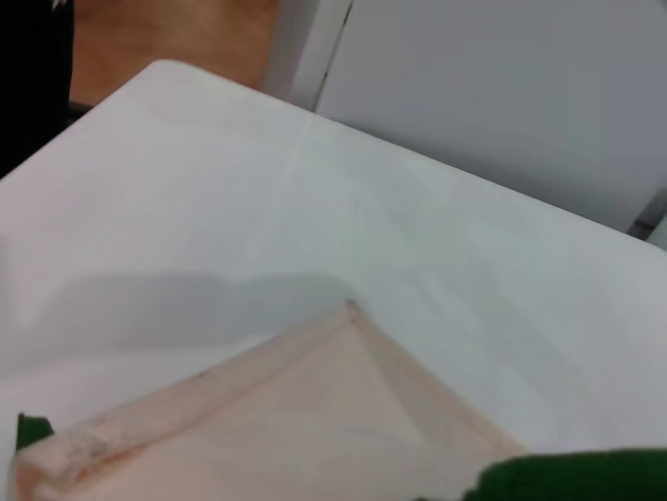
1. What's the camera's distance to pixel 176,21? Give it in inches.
87.6
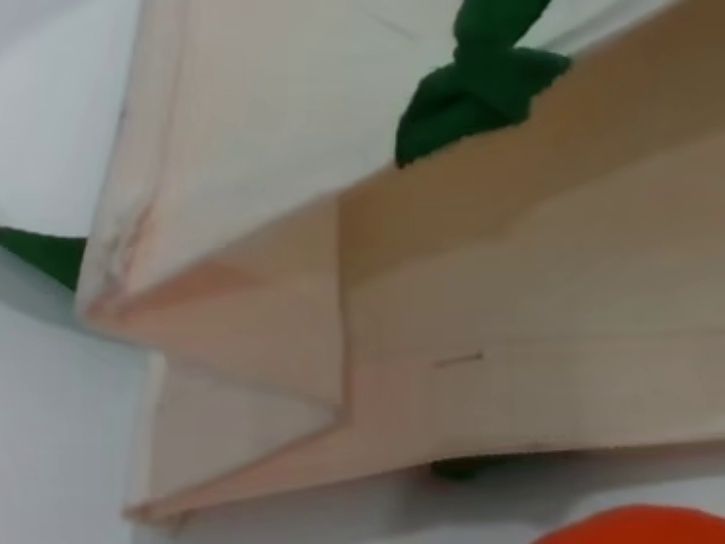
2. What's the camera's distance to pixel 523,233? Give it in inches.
12.3
